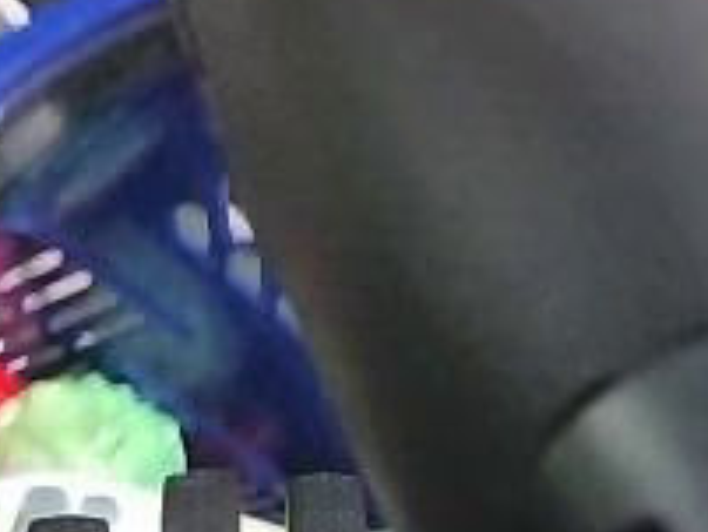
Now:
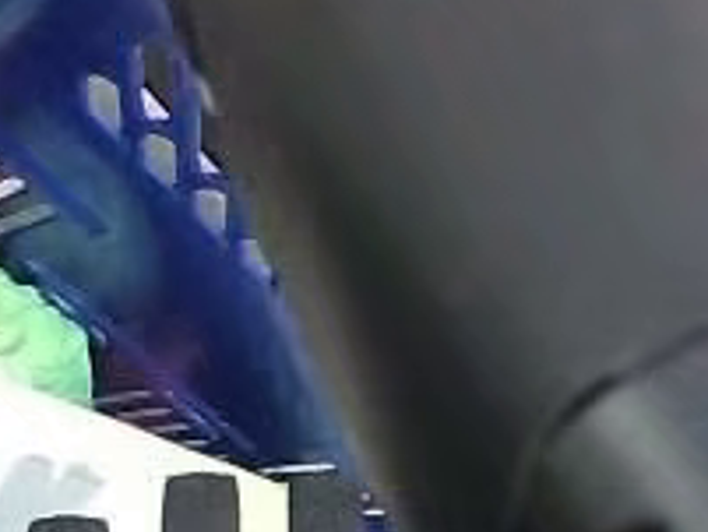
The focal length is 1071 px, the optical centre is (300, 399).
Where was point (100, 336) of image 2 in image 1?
[190, 426]
